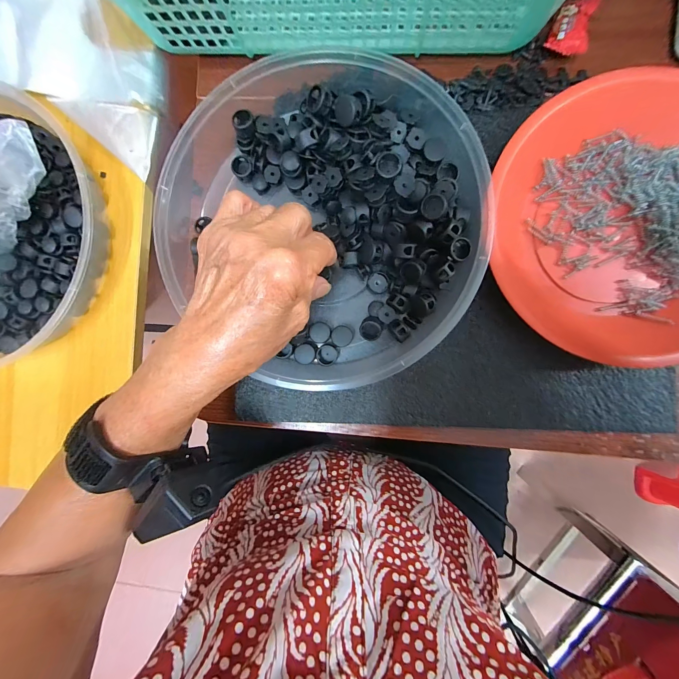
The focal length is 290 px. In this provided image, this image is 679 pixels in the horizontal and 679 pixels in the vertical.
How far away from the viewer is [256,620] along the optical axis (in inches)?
7.09

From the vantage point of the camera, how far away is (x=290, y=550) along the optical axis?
22.3 cm

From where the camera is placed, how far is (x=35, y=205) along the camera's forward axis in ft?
0.795

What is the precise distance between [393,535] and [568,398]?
18.9 centimetres

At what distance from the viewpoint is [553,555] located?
64.3cm

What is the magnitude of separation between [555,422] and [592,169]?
0.190m

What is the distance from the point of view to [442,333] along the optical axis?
20.1 cm

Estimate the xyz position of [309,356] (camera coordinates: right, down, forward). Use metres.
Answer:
(-0.024, 0.014, 0.230)

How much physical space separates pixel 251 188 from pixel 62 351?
227 millimetres

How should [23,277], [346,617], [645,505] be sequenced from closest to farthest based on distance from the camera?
[346,617] < [23,277] < [645,505]

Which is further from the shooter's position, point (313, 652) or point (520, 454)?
point (520, 454)

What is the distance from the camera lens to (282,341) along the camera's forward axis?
0.172 m

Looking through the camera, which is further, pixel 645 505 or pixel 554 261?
pixel 645 505

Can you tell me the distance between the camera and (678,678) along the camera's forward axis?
0.338 meters

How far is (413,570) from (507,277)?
23.8 centimetres

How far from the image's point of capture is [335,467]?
0.316m

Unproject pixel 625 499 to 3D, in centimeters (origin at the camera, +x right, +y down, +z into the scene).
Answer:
(66.9, 37.2, 67.8)

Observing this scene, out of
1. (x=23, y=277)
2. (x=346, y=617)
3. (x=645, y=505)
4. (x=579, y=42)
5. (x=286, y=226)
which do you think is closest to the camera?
(x=286, y=226)

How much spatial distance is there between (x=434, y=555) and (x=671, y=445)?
0.213m

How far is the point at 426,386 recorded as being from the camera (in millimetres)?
234

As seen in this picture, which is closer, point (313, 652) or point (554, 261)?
point (313, 652)

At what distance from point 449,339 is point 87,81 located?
0.387 m

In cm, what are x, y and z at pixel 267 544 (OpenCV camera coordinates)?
(-6.6, 18.6, 26.4)
